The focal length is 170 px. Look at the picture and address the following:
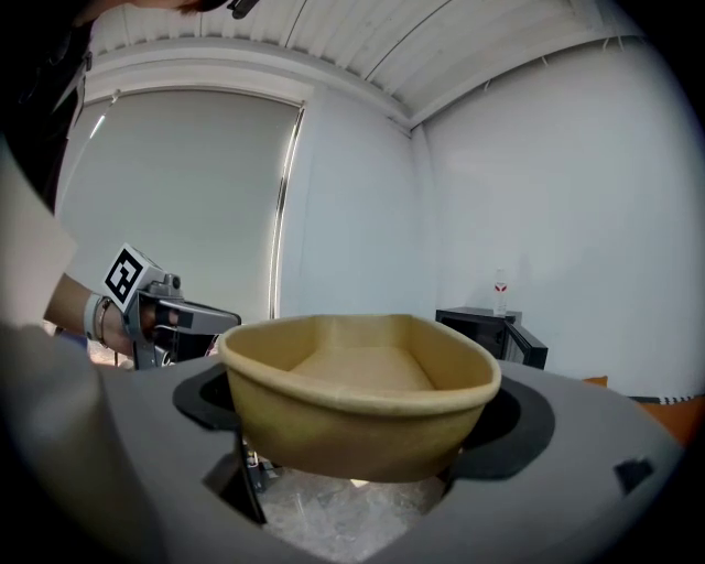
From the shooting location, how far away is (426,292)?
121.2cm

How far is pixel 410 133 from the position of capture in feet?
4.237

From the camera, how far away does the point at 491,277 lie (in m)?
0.854

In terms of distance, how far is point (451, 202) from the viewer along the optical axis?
42.57 inches

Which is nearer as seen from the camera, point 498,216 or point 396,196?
point 498,216

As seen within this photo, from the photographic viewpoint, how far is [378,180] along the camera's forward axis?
1067 mm

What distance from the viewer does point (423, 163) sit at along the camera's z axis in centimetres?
122.4

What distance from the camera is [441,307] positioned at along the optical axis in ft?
3.755

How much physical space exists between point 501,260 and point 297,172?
1.268m

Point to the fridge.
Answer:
[485,329]

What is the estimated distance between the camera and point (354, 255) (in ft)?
3.124

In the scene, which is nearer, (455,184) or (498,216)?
(498,216)

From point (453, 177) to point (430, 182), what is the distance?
7.65 inches

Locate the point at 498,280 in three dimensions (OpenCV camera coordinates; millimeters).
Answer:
(688, 8, 644)

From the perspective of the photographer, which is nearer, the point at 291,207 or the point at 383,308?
the point at 291,207

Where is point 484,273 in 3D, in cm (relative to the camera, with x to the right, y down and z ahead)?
(82.6, -3.1, 89.6)

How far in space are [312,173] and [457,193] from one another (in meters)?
1.019

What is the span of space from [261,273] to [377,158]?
113.1 centimetres
